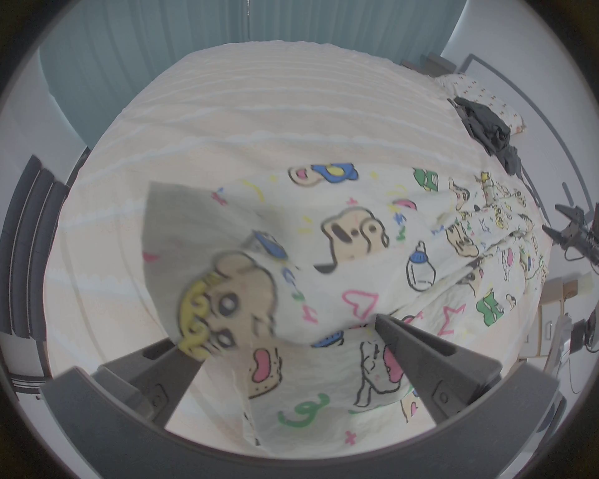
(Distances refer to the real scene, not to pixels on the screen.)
Query: Based on this photo, what's the distance between pixel (x=387, y=110) and pixel (x=283, y=123)?
Result: 20.5 centimetres.
Query: Based on this photo, what's the distance between pixel (x=346, y=151) and pixel (x=392, y=106)?
Result: 22.5 centimetres.
Query: Based on this photo, what's the distance between pixel (x=379, y=159) and pixel (x=183, y=159)?
Result: 21.2 centimetres.
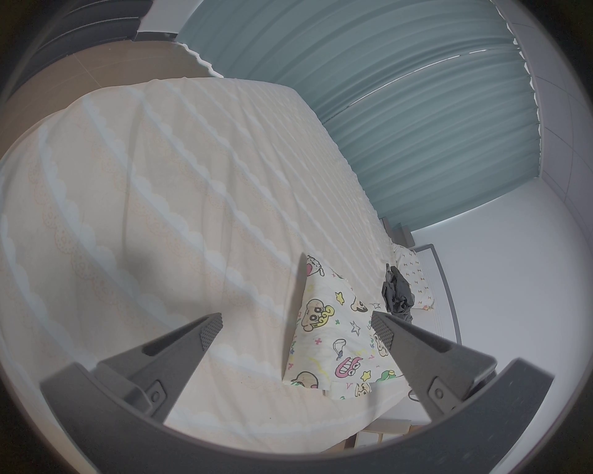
Query: Based on this photo, what's the distance between pixel (x=310, y=301) and pixel (x=227, y=219)?
Result: 15.8 centimetres.
Query: Based on this photo, what's the distance between pixel (x=193, y=112) and pixel (x=315, y=295)?
Result: 35.4 centimetres.
Query: Based on this photo, what's the distance between pixel (x=240, y=115) and pixel (x=156, y=290)?
Result: 36.6 centimetres.
